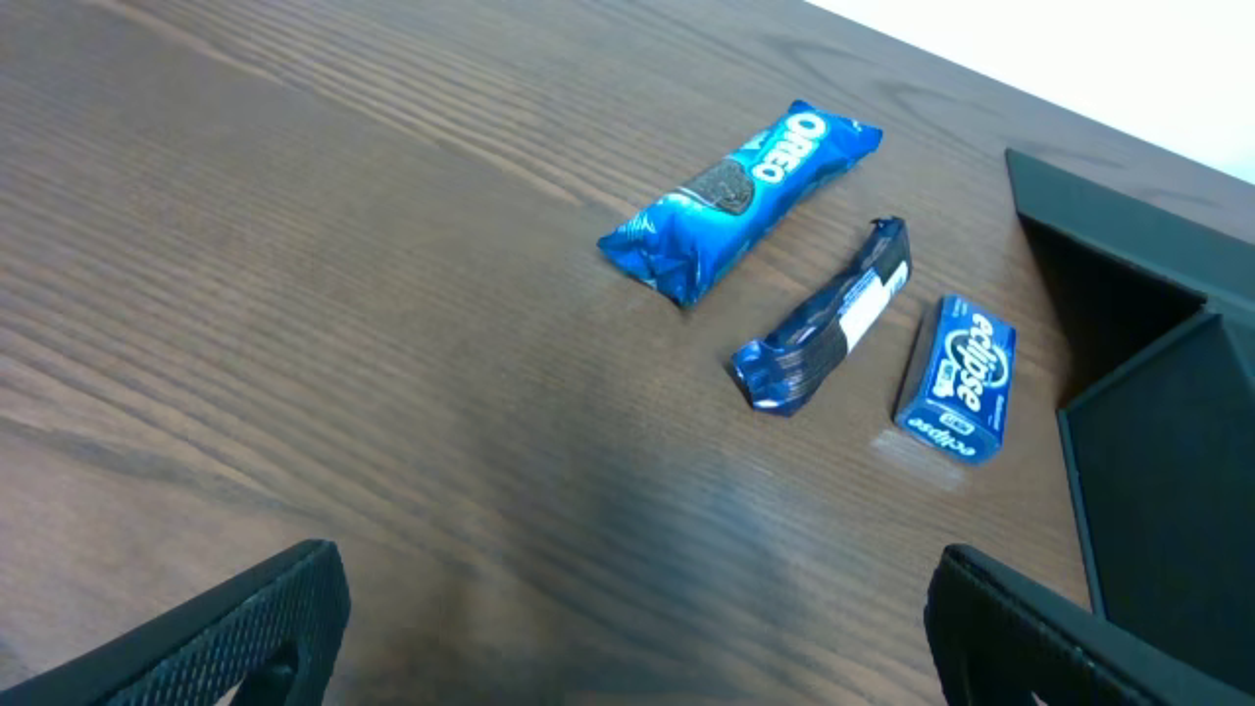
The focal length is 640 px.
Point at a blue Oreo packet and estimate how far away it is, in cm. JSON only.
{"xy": [687, 238], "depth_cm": 25.9}
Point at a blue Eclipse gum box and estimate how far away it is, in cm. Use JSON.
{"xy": [955, 389], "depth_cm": 26.7}
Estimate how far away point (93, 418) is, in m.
0.199
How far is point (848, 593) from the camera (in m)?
0.226
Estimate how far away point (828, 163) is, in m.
0.325
